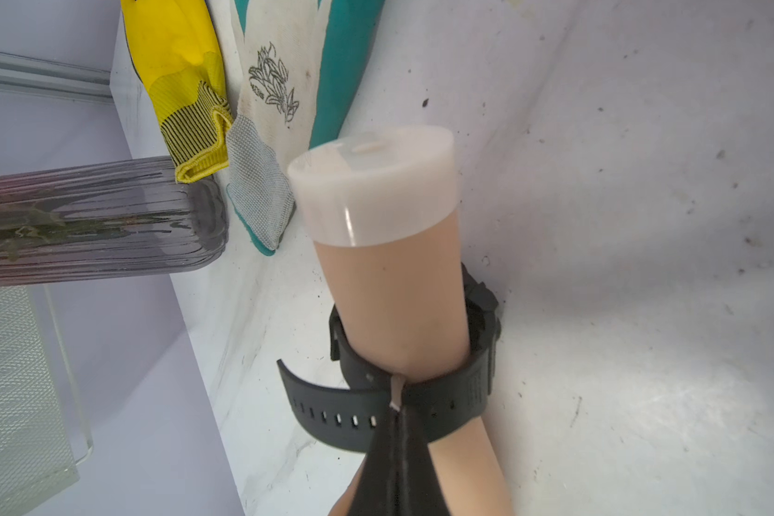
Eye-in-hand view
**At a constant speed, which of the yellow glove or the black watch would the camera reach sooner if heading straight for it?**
the black watch

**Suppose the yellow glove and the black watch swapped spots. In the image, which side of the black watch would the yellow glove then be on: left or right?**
right

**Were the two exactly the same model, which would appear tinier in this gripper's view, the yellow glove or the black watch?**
the yellow glove

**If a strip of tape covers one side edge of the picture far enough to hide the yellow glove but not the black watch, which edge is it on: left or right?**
left

